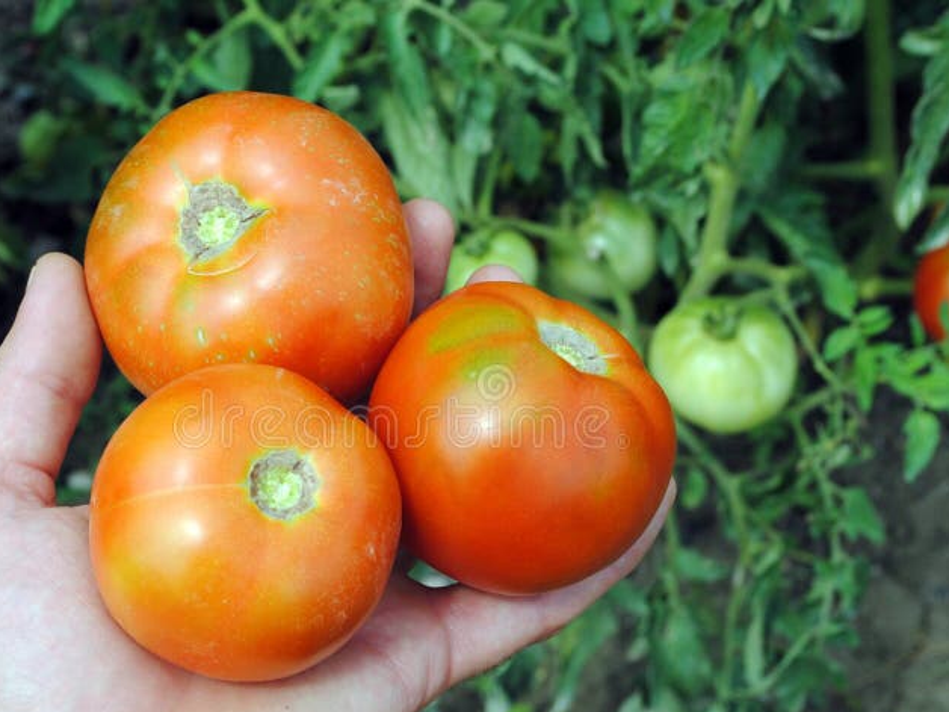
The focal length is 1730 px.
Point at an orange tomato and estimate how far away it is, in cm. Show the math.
Pixel: (250, 247)
Opposite edges: (89, 238), (410, 256)
Apparent size = √((410 - 89)² + (256 - 238)²) = 322 px
Real size ≈ 8.2 cm
Distance = focal length × real size / apparent size = 1730 × 8.2 / 322 = 44.1 cm
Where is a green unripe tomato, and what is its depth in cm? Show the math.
Pixel: (724, 363)
Opposite edges: (653, 337), (792, 387)
Apparent size = √((792 - 653)² + (387 - 337)²) = 148 px
Real size ≈ 4.7 cm
Distance = focal length × real size / apparent size = 1730 × 4.7 / 148 = 54.9 cm
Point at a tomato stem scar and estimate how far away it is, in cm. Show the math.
Pixel: (213, 219)
Opposite edges: (186, 251), (238, 191)
Apparent size = √((238 - 186)² + (251 - 191)²) = 79 px
Real size ≈ 2.0 cm
Distance = focal length × real size / apparent size = 1730 × 2.0 / 79 = 43.8 cm
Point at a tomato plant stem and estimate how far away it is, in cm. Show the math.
Pixel: (721, 203)
Opposite edges: (698, 297), (751, 85)
Apparent size = √((751 - 698)² + (297 - 85)²) = 219 px
Real size ≈ 7.0 cm
Distance = focal length × real size / apparent size = 1730 × 7.0 / 219 = 55.3 cm
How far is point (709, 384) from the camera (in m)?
0.546
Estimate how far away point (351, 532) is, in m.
0.415
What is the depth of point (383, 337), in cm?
45.1
